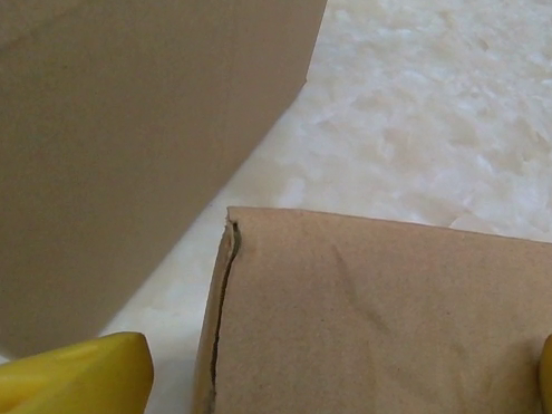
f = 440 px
Prompt: Compute the distance between the fingertips and the cardboard box at [153, 48]. Measure in metres. Reply in plain English.
Response: The gap between the jaw tips and the cardboard box at [153, 48] is about 0.10 metres.

